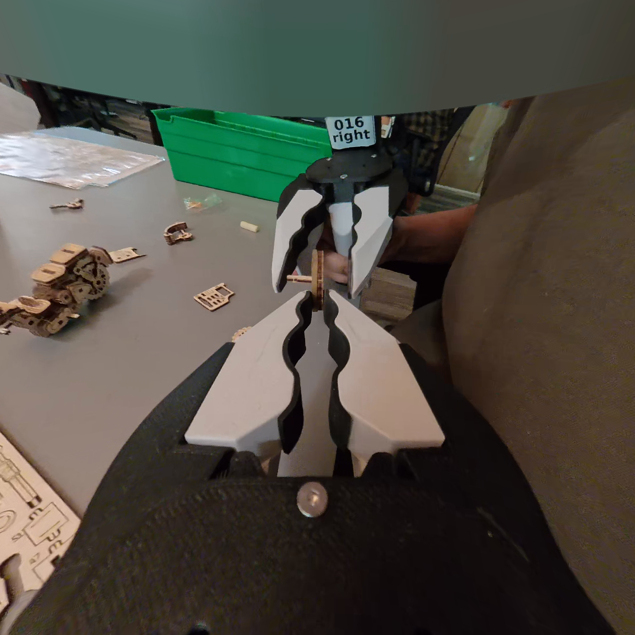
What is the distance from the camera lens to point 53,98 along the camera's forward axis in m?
2.55

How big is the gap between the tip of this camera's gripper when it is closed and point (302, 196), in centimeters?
10.1

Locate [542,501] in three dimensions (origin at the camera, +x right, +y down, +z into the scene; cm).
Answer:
(9.2, 7.5, 10.9)

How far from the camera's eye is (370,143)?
0.23 m

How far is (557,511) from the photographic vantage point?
0.10 m

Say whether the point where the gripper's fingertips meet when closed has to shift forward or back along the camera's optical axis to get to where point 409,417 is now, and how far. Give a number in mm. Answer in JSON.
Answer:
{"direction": "back", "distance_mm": 83}

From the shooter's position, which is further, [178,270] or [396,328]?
[178,270]

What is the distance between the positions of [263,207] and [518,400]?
45.2cm

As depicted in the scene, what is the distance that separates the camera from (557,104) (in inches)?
5.72

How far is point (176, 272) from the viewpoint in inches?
11.72

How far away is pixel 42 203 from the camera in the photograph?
0.36 metres

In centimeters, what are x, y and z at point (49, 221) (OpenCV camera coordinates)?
(-33.4, -12.0, 33.2)

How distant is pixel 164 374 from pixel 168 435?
160mm

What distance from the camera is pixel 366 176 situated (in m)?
0.21

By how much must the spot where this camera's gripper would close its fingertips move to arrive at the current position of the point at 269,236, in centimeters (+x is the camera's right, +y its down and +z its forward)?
(-7.0, -10.5, 24.0)

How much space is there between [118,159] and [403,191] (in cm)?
60.8

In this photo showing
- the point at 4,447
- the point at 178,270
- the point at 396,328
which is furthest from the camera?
the point at 178,270

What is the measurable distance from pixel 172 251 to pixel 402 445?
1.139 ft

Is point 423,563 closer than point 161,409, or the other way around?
point 423,563

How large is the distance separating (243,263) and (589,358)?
312mm

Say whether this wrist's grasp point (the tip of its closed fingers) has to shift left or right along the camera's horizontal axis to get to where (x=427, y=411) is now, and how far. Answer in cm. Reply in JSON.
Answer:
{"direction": "right", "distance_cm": 2.9}

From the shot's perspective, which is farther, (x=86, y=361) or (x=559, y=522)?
(x=86, y=361)

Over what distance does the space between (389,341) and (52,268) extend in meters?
0.26

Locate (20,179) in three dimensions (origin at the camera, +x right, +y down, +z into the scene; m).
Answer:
(-0.446, -0.208, 0.401)

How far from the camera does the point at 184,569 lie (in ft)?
0.14

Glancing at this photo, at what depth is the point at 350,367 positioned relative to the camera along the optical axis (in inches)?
3.34

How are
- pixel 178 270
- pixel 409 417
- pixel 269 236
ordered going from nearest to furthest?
1. pixel 409 417
2. pixel 178 270
3. pixel 269 236
